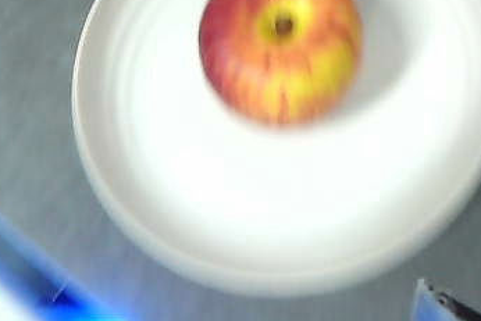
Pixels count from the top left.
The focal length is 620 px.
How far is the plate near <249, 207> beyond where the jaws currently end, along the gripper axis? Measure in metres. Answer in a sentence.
Moving straight along its axis, the tool tip reaches the level of the plate near <249, 207> after 0.163 m.
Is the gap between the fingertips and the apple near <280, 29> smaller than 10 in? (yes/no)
Yes
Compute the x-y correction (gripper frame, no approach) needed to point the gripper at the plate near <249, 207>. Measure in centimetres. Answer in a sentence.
To center the plate near <249, 207> on the tool axis, the gripper moves 1.8 cm right and 5.1 cm down.
